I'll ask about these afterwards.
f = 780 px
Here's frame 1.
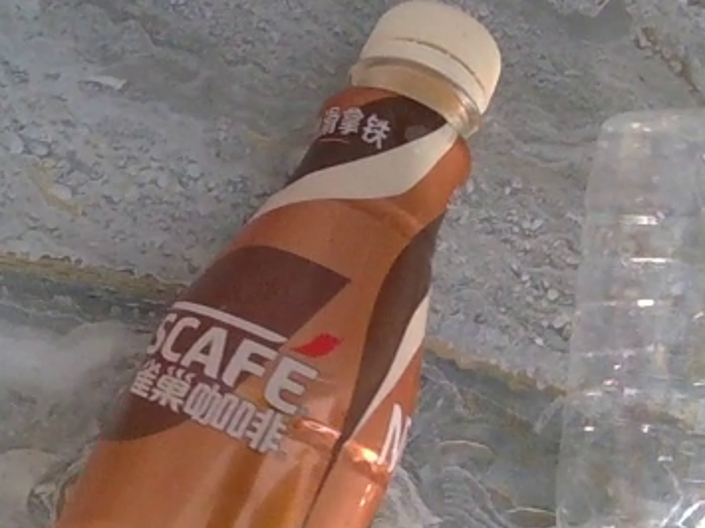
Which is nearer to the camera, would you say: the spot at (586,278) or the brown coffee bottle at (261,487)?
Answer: The brown coffee bottle at (261,487).
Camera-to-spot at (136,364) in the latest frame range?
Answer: 186 mm.
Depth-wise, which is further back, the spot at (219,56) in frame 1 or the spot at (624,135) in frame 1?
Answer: The spot at (624,135) in frame 1.
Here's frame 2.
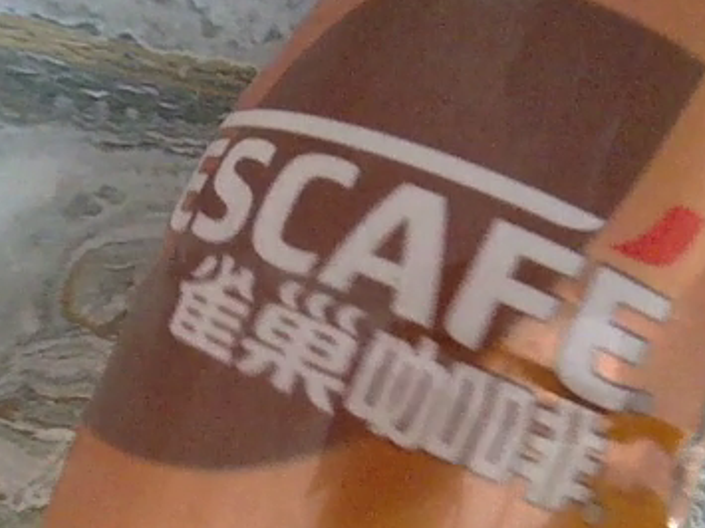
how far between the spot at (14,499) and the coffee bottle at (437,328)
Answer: 76 mm.
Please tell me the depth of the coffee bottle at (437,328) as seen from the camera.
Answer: 57 mm.
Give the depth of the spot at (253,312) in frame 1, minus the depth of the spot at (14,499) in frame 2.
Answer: 47 mm.
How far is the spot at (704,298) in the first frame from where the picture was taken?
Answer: 235 mm.
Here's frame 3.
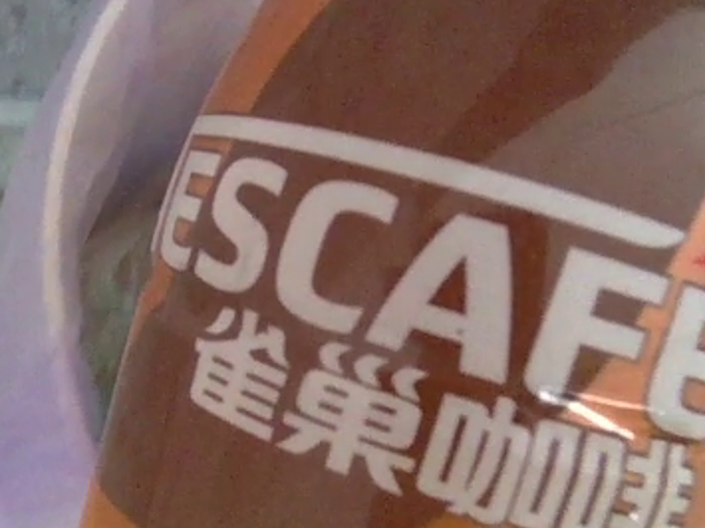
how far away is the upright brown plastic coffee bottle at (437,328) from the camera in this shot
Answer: 62 mm.
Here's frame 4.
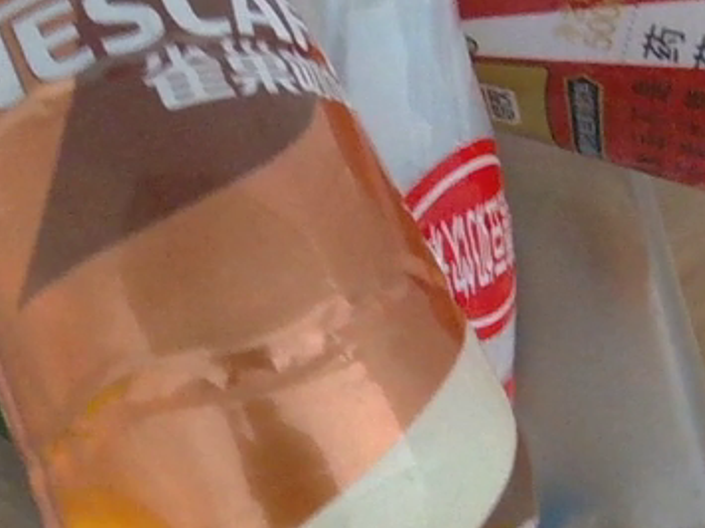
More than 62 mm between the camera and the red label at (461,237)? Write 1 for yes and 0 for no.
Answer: 1
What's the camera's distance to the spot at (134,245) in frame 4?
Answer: 85 mm.
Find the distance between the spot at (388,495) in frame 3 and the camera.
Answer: 60 mm.
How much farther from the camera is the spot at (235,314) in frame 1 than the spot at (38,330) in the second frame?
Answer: 49 mm.
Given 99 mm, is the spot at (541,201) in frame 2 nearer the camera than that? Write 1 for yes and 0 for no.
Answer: 1
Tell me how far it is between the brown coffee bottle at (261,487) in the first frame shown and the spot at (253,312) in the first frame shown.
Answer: 33 mm.
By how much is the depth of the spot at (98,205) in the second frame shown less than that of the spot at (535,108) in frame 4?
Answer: 64 mm.
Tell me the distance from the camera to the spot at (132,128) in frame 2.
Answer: 101 mm.
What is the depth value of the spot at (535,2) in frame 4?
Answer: 150 mm.
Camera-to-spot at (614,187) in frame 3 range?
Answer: 62 mm.
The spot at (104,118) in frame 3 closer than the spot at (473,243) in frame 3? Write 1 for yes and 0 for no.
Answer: 0
